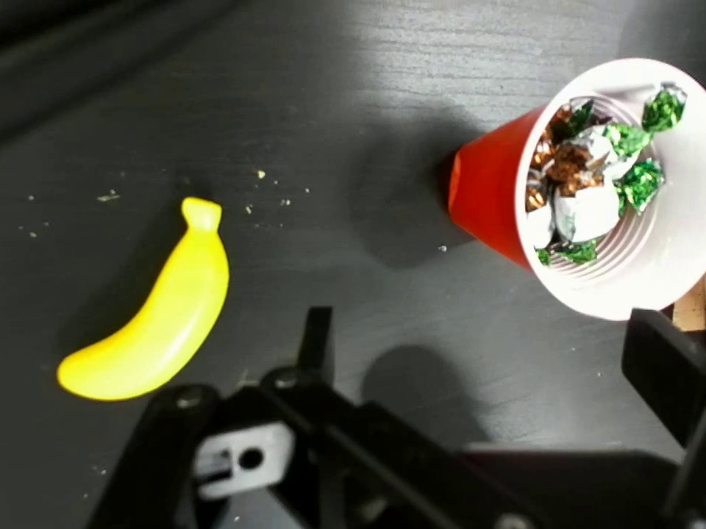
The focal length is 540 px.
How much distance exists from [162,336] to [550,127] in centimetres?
17.1

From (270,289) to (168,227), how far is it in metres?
0.052

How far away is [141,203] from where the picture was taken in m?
0.235

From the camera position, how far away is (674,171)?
0.179 meters

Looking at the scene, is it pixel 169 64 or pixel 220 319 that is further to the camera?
pixel 220 319

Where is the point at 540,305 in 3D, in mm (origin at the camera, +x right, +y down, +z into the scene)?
(99, 22, 282)

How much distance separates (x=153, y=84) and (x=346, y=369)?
0.512ft

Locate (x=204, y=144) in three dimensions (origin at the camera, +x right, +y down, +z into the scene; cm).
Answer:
(-6.3, -5.1, 23.3)

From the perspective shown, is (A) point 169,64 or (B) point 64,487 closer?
(A) point 169,64

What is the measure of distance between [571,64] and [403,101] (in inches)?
3.32

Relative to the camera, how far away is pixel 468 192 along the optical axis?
0.712 feet

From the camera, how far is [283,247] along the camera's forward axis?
0.821 feet

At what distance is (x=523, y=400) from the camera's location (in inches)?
11.60

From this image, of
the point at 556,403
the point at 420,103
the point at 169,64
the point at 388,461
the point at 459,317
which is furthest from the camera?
the point at 556,403

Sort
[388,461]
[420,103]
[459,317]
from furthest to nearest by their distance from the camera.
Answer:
[459,317] > [420,103] > [388,461]

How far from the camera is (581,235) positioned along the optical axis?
0.185 meters

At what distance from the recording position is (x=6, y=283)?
23.4 cm

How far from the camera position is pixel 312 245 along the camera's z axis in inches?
9.94

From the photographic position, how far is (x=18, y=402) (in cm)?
24.7

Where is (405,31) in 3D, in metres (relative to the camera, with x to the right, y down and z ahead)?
(0.023, -0.103, 0.236)

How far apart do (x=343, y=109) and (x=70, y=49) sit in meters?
0.109
